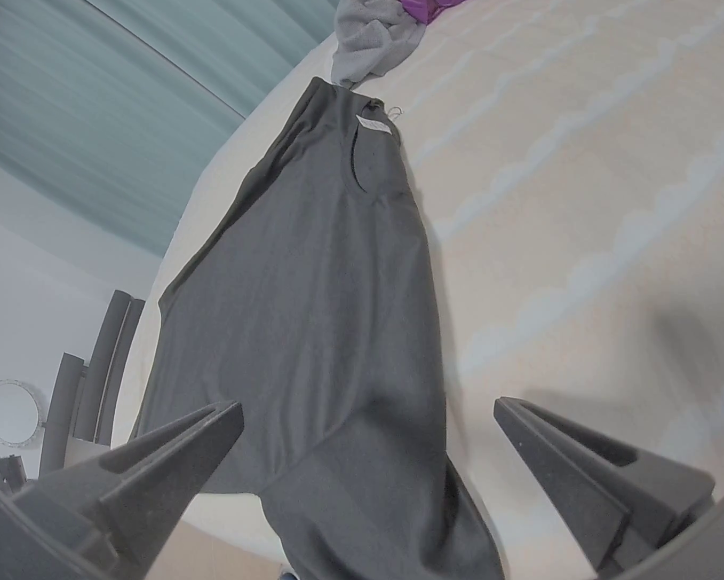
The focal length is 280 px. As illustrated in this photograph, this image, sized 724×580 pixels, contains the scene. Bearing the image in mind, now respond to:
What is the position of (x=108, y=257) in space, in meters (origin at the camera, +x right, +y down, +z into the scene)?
(-2.193, -0.238, 1.860)

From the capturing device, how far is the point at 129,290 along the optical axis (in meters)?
1.950

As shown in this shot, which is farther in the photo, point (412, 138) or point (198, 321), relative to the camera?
point (198, 321)

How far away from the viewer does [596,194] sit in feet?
0.351

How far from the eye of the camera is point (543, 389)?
0.334ft

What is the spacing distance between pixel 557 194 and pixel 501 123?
77 millimetres

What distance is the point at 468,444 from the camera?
0.114 metres

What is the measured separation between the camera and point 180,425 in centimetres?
6.9

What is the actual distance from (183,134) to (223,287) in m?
1.710

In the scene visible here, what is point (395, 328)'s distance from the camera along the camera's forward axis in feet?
0.511

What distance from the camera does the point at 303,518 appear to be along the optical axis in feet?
0.468

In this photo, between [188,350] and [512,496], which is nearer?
[512,496]

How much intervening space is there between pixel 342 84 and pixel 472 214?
1.080 feet

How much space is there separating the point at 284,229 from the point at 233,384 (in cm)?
16.8

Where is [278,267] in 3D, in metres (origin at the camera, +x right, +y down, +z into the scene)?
(-0.084, -0.022, 0.270)

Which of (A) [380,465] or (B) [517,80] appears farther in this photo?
(B) [517,80]

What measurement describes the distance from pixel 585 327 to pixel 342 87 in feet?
1.305

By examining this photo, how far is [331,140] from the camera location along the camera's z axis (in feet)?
1.015

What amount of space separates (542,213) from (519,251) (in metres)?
0.024

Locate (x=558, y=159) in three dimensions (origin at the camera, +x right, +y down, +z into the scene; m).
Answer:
(0.112, -0.072, 0.126)

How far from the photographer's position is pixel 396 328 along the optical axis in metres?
0.155

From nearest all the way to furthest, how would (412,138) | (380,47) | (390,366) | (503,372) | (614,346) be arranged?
(614,346) < (503,372) < (390,366) < (412,138) < (380,47)

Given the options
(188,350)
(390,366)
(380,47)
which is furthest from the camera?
(188,350)
